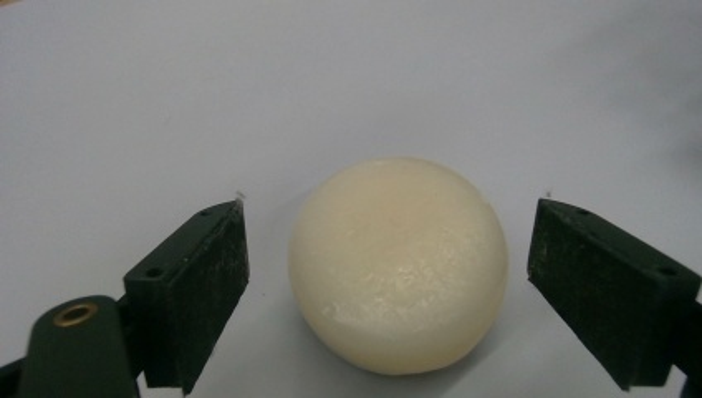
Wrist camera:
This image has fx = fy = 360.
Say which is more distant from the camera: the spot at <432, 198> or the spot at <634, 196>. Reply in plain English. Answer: Looking at the spot at <432, 198> and the spot at <634, 196>, the one further back is the spot at <634, 196>.
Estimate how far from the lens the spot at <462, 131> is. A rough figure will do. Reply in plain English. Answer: The estimated depth of the spot at <462, 131> from the camera is 0.17 m.
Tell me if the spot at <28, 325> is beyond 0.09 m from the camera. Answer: yep
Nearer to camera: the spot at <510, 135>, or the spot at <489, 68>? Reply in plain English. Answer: Looking at the spot at <510, 135> and the spot at <489, 68>, what sits nearer the lens is the spot at <510, 135>.
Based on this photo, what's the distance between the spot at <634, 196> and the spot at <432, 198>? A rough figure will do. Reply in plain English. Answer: The straight-line distance between the spot at <634, 196> and the spot at <432, 198> is 0.10 m.
